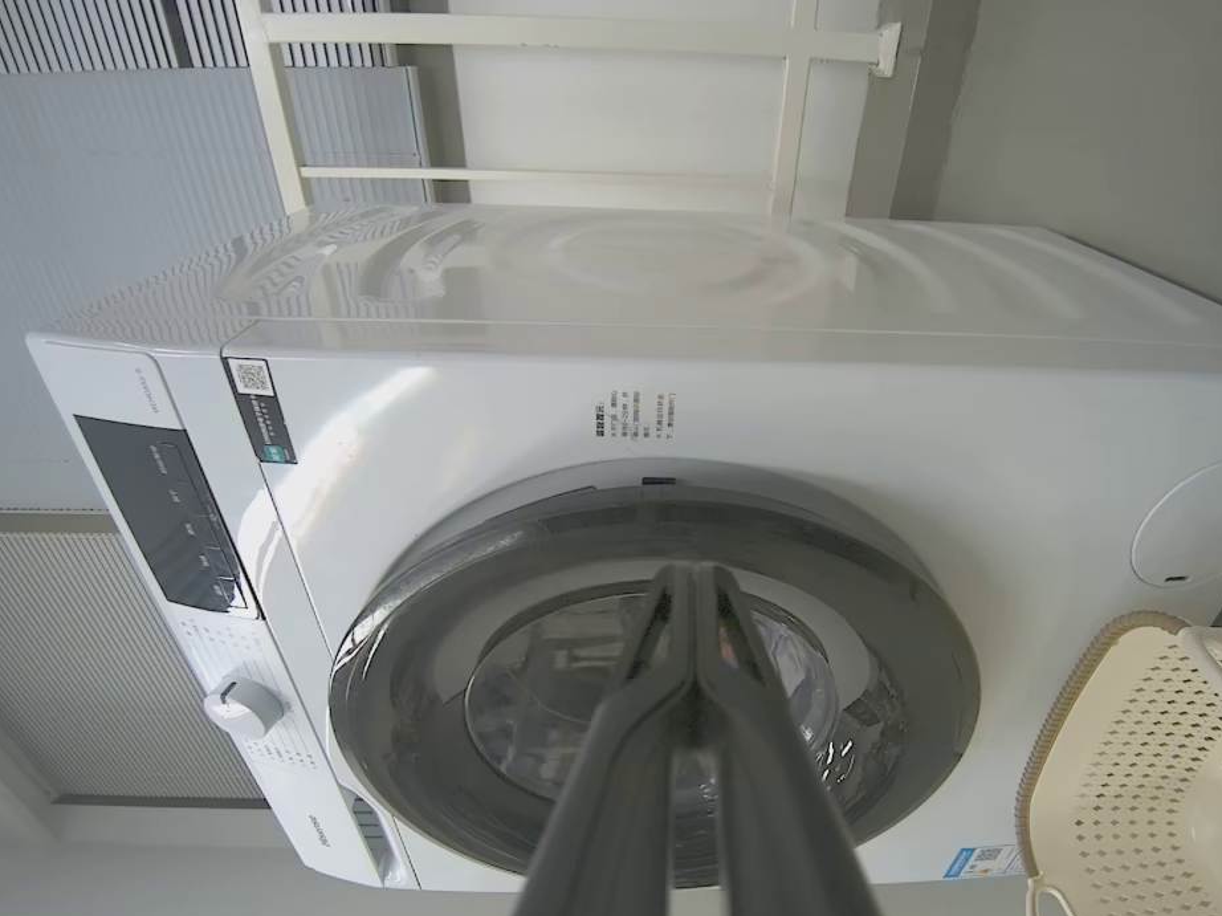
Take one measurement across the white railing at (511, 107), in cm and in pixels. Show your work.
Actual span ≈ 74.3 cm
Endpoints: (260, 107), (805, 107)
Apparent span = 805 − 260 = 545 px
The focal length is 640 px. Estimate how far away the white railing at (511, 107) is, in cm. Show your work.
Depth = focal length × actual span / apparent span = 640 × 74.3 / 545 = 87.3 cm
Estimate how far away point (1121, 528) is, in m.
0.394
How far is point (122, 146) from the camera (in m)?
0.918
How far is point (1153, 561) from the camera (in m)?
0.409
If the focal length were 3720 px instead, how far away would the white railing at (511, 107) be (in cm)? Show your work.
Depth = focal length × actual span / apparent span = 3720 × 74.3 / 545 = 507.1 cm
